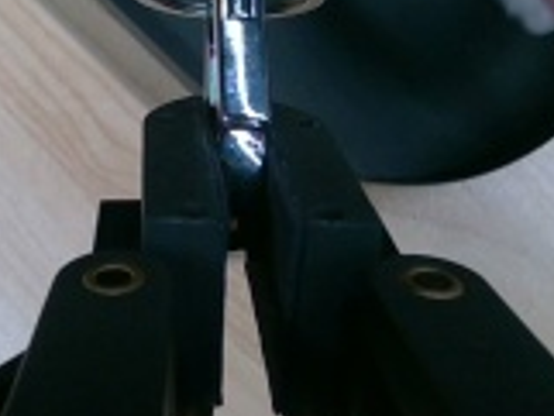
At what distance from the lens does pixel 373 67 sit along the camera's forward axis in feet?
0.81

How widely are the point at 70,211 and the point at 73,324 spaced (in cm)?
17.7

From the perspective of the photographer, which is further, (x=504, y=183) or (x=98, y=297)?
(x=504, y=183)

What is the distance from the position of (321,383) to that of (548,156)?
0.640ft

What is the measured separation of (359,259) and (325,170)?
1.3cm

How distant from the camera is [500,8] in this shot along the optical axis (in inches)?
9.91

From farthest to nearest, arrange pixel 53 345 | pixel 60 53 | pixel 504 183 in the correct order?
1. pixel 504 183
2. pixel 60 53
3. pixel 53 345

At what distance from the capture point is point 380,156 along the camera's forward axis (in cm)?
24.8

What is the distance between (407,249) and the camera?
0.822ft

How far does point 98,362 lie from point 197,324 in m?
0.02

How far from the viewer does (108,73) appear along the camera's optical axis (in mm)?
235

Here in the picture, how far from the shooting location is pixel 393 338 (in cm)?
7.0

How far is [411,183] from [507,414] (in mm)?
188

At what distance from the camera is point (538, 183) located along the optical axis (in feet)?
0.84

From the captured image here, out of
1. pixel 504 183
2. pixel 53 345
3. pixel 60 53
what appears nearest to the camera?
pixel 53 345

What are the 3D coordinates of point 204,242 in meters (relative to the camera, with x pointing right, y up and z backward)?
(-0.008, -0.003, -0.076)

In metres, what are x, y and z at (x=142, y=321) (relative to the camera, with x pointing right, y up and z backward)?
(-0.012, -0.010, -0.066)

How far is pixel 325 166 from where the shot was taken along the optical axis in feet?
0.29

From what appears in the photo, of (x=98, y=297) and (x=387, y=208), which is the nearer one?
(x=98, y=297)

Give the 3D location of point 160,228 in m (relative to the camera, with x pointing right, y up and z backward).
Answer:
(-0.012, -0.002, -0.075)

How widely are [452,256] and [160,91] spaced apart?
0.354 feet

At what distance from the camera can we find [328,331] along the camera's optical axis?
0.269 feet

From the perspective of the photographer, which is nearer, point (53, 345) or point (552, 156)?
point (53, 345)
